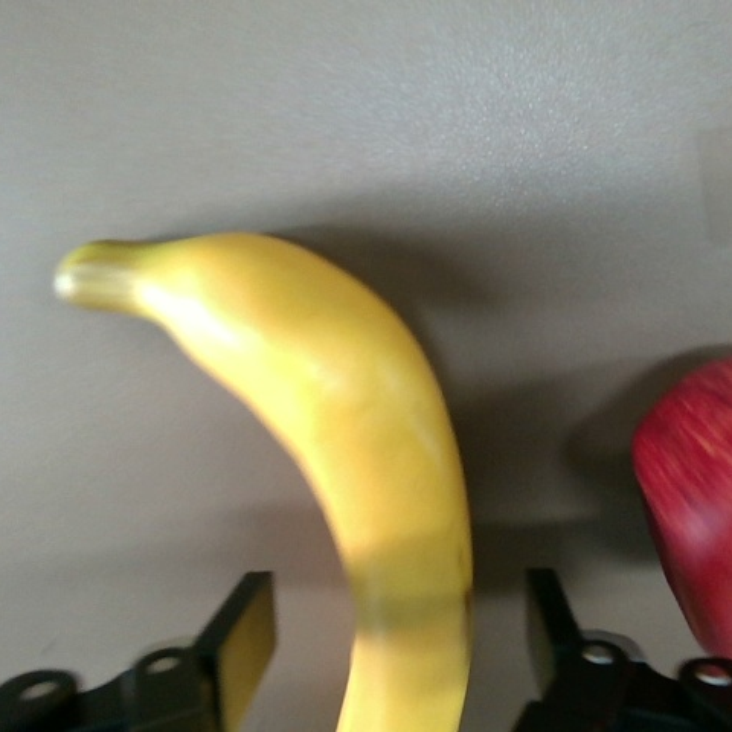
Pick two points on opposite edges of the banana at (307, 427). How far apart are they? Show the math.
Physical size ≈ 12.8 cm
Edge pixels: (186, 239), (467, 675)
Size in the image = √((467 − 186)² + (675 − 239)²) = 519 px
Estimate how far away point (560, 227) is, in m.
0.147
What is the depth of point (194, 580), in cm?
17.8
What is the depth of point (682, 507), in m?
0.118
